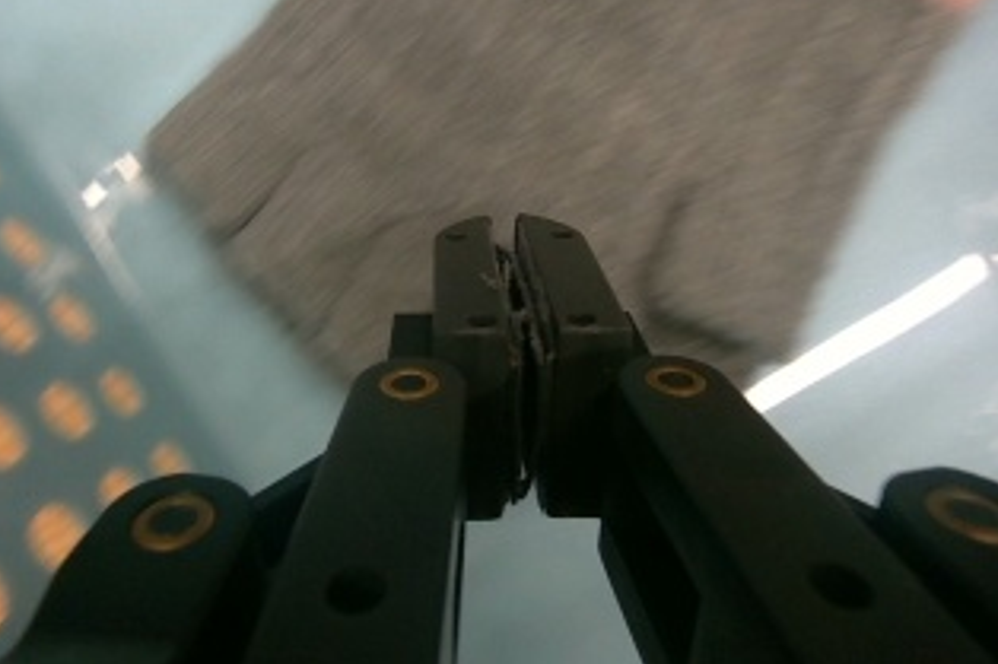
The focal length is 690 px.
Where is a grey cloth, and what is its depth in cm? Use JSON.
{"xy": [634, 74], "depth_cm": 13.9}
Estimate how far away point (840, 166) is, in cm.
13.9
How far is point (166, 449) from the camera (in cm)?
12.2
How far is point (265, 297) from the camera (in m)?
0.139
